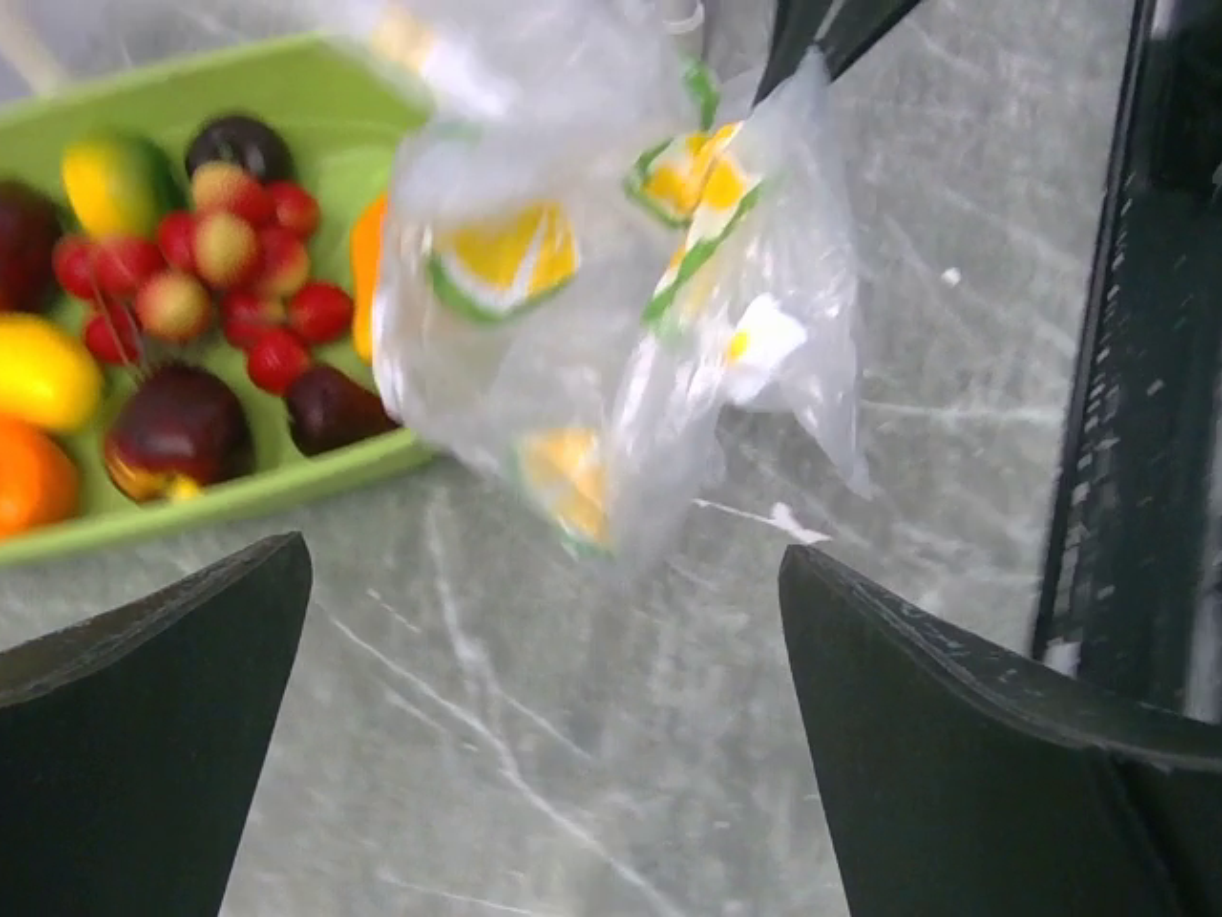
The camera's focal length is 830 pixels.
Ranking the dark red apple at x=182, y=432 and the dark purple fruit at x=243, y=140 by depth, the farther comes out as the dark purple fruit.
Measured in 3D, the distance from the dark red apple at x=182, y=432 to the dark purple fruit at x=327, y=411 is 7.1 cm.
